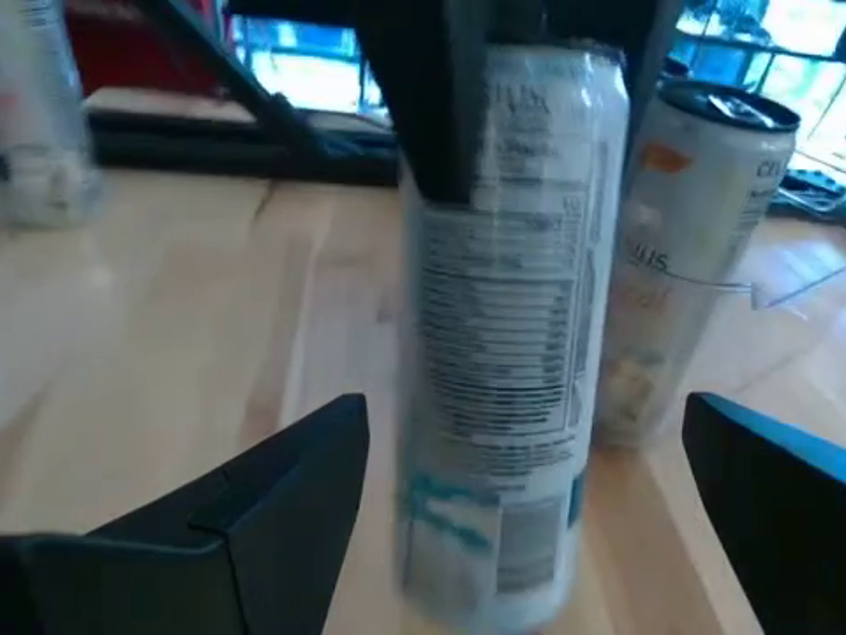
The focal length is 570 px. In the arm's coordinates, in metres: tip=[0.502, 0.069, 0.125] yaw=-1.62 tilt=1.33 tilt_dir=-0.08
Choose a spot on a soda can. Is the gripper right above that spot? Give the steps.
Soda can: at (16, 85)
Where the gripper would land: (482, 611)
Offset right in the picture ≈ -0.262 m
Offset up in the picture ≈ 0.246 m
Picture right, in the arm's axes = (cos(yaw), sin(yaw)) = (cos(-1.62), sin(-1.62)) = (-0.049, -0.999)
Picture up, in the arm's axes = (-sin(yaw), cos(yaw)) = (0.999, -0.049)
Move = offset right · picture right + offset up · picture up = -0.262 · (-0.049, -0.999) + 0.246 · (0.999, -0.049) = (0.259, 0.250) m
Target = tip + move = (0.502, 0.069) + (0.259, 0.250) = (0.761, 0.319) m
Length of the move = √(0.259² + 0.250²) = 0.360 m
Lined up (within 0.02 m)? 0.360 ≥ 0.02, so no
